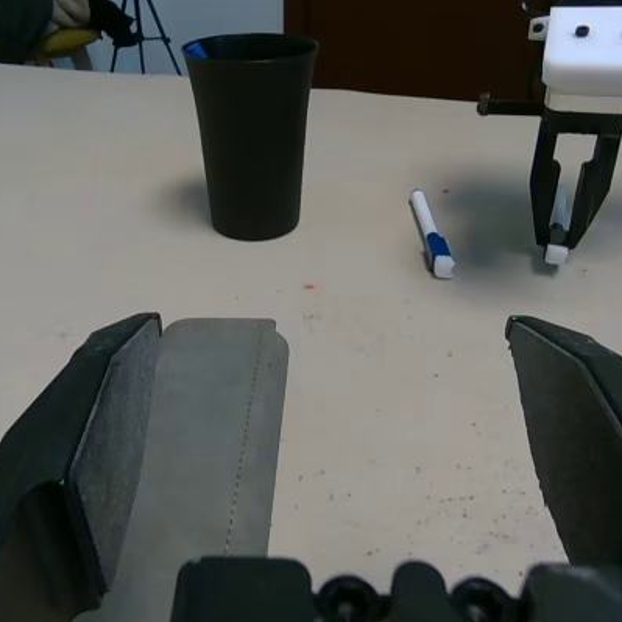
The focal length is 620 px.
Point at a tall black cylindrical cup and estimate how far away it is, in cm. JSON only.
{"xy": [250, 78], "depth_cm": 32.7}
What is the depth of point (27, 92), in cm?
71.0
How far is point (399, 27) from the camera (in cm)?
201.2
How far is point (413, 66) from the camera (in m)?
2.062
